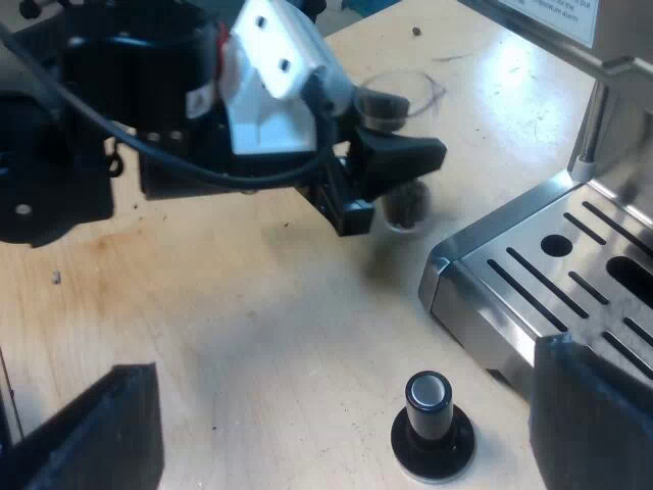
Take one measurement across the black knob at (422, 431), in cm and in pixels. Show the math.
Physical size ≈ 4.8 cm
Endpoints: (392, 448), (461, 410)
Size in the image = √((461 - 392)² + (448 - 410)²) = 79 px
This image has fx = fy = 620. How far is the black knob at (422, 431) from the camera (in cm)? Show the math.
Distance from the camera = focal length × physical size / size in the image = 620 × 4.8 / 79 = 37.7 cm
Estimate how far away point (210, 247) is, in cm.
52.3
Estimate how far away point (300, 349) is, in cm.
44.5
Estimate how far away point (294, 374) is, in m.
0.432
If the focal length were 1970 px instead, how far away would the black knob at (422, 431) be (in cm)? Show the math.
Distance from the camera = focal length × physical size / size in the image = 1970 × 4.8 / 79 = 119.7 cm
